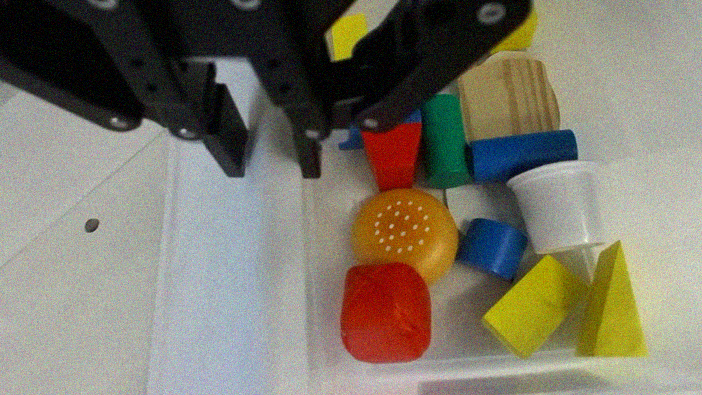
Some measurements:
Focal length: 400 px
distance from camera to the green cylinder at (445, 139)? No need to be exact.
The distance from the camera to the green cylinder at (445, 139) is 27cm.

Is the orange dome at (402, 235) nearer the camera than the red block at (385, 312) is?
Nope.

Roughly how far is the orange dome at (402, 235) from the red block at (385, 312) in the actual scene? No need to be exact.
The orange dome at (402, 235) and the red block at (385, 312) are 6cm apart.

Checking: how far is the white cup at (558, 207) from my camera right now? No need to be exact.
The z-distance from the camera to the white cup at (558, 207) is 22cm.

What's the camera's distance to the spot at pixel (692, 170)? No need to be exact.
The estimated depth of the spot at pixel (692, 170) from the camera is 26cm.

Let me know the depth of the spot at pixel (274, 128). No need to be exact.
The camera depth at the spot at pixel (274, 128) is 16cm.

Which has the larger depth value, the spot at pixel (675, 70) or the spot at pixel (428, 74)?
Between the spot at pixel (675, 70) and the spot at pixel (428, 74), the more distant from the lens is the spot at pixel (675, 70).

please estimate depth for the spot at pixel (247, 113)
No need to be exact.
The depth of the spot at pixel (247, 113) is 17cm.

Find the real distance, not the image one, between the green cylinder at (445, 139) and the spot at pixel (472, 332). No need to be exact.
As the crow flies, the green cylinder at (445, 139) to the spot at pixel (472, 332) is 12cm.

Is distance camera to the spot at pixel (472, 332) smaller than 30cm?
Yep.

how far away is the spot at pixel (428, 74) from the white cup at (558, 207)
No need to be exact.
The white cup at (558, 207) and the spot at pixel (428, 74) are 16cm apart.

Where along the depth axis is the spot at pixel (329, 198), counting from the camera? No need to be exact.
From where the picture was taken, the spot at pixel (329, 198) is about 31cm away.

